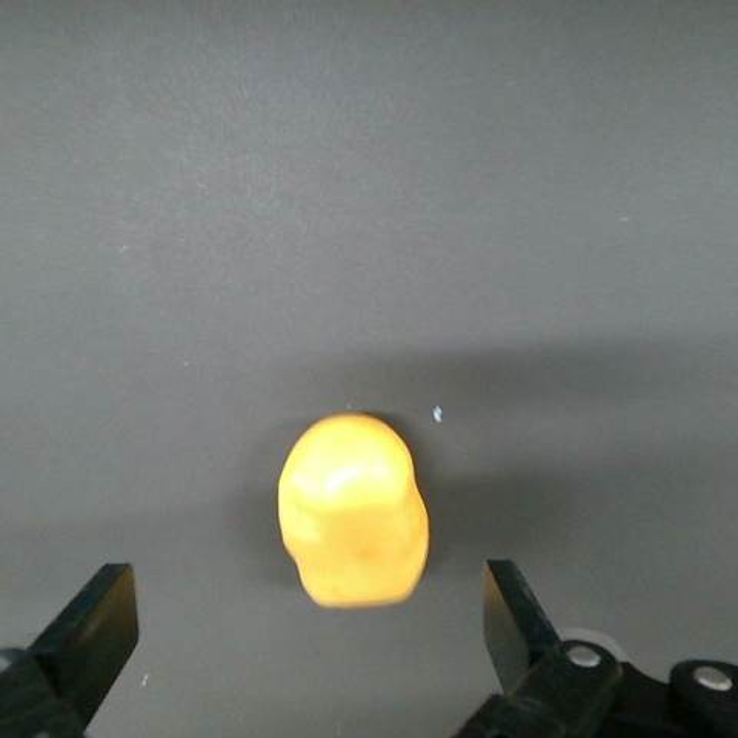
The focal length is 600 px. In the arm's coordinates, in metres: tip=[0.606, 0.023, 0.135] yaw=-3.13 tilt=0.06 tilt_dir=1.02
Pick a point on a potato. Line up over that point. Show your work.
Potato: at (351, 511)
Going straight down, the gripper lands at: (326, 523)
Offset right in the image ≈ 0.009 m
Offset up in the image ≈ 0.005 m
Image right, in the arm's axes = (cos(yaw), sin(yaw)) = (cos(-3.13), sin(-3.13)) = (-1.000, -0.012)
Image up, in the arm's axes = (-sin(yaw), cos(yaw)) = (0.012, -1.000)
Move = offset right × image right + offset up × image up = 0.009 × (-1.000, -0.012) + 0.005 × (0.012, -1.000) = (-0.009, -0.005) m
Goal = tip + move = (0.606, 0.023) + (-0.009, -0.005) = (0.597, 0.018) m
Length of the move = √((-0.009)² + (-0.005)²) = 0.010 m
Lined up before moving (within 0.02 m)? 0.010 < 0.02, so yes
